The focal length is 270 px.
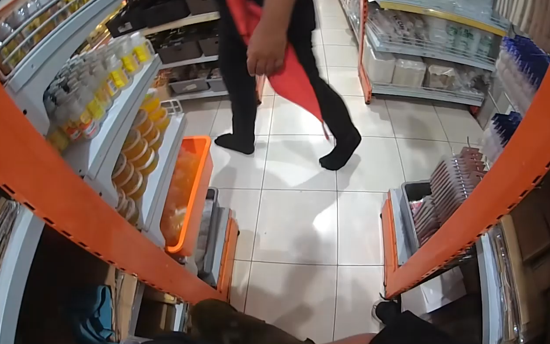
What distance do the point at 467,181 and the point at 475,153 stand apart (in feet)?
0.397

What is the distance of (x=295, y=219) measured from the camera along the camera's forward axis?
1.336 metres

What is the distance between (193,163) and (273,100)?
1.128 m

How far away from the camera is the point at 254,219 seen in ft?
4.448

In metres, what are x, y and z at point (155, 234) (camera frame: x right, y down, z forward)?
(-0.283, 0.147, 0.584)

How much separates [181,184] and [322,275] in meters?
0.748

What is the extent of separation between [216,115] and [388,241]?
1.410 meters

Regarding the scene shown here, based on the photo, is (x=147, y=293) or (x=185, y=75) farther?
(x=185, y=75)

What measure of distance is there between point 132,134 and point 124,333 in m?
0.451

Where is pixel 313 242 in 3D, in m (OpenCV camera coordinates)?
(0.185, 0.335, 1.245)

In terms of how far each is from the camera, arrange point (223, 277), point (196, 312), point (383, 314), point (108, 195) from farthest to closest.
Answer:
point (223, 277)
point (383, 314)
point (196, 312)
point (108, 195)

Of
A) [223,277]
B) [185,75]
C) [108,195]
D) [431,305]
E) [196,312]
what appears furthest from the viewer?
[185,75]

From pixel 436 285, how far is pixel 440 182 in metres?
0.338

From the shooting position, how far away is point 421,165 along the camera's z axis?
1.427 metres

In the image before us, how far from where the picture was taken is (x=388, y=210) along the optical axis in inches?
44.72

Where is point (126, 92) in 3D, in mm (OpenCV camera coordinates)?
(-309, -174, 489)

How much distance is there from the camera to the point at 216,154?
5.376 feet

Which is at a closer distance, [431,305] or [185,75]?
[431,305]

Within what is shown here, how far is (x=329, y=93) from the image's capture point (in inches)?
44.25

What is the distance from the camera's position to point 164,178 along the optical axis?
633 mm

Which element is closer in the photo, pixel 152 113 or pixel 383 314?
pixel 152 113

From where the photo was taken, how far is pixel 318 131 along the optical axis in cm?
165.7

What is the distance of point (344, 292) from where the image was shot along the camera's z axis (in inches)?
41.90
